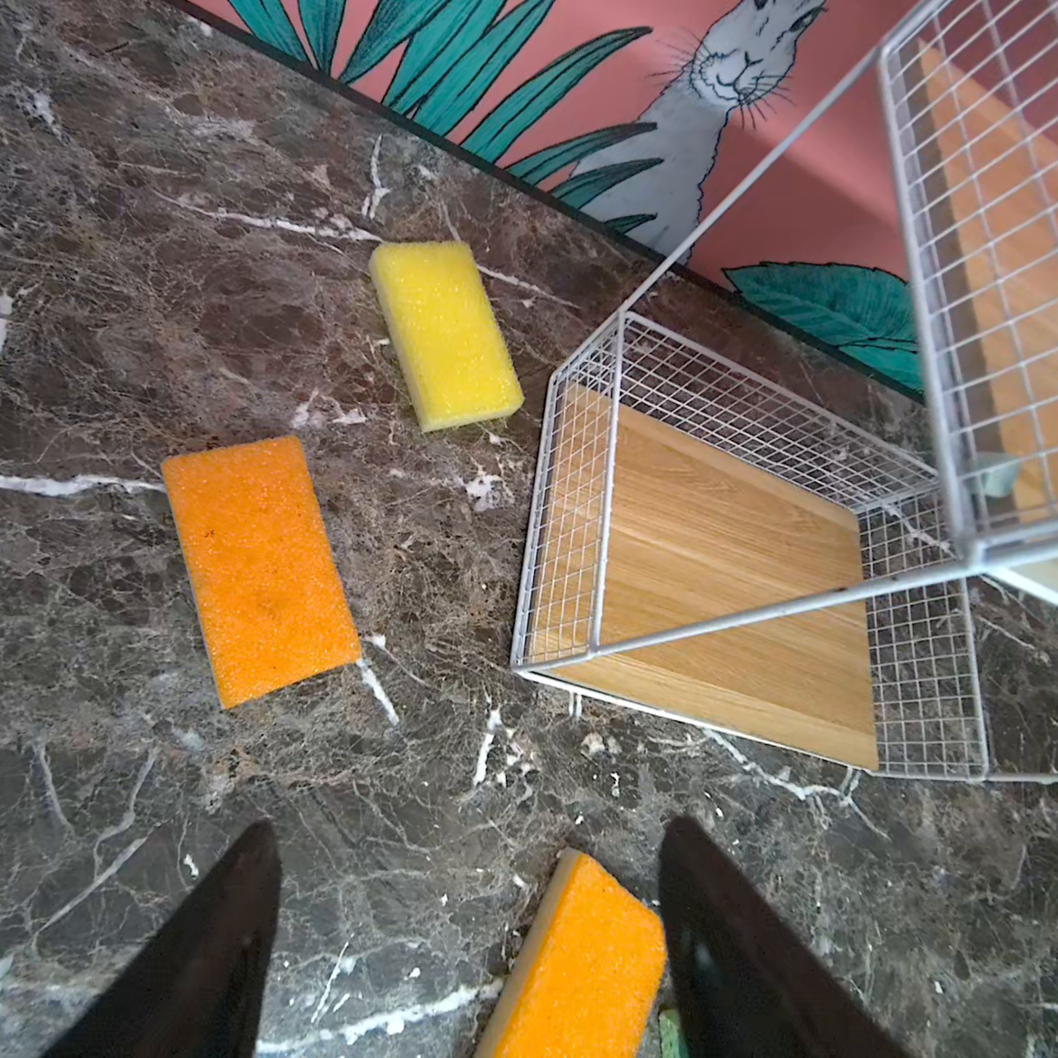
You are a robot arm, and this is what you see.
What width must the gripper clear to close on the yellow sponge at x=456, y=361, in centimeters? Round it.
Around 7 centimeters across.

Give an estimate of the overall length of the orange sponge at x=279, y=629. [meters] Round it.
Approximately 0.11 meters.

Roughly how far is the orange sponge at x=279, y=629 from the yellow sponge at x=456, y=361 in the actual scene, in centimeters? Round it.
Close to 19 centimeters.

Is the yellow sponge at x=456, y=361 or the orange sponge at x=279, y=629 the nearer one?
The orange sponge is closest.

